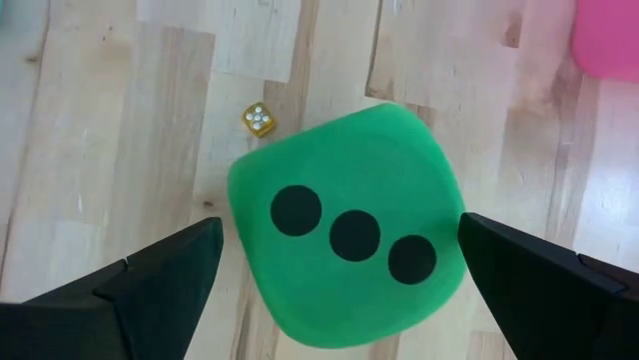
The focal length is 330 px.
Of the two objects the green die at (x=346, y=204) and the tiny yellow die at (x=258, y=119), which is at the greater distance from the gripper's fingertips?
Answer: The tiny yellow die.
Which horizontal direction does the tiny yellow die at (x=258, y=119) take toward the pink tray at (x=606, y=19) in this image, right or left?
Answer: Right.
To get the pink tray at (x=606, y=19) onto the green die at (x=346, y=204), is the required image direction down or up?
Answer: Down.
Relative to the camera, is the green die at (x=346, y=204) closer or farther than the pink tray at (x=606, y=19)?
Answer: Closer.
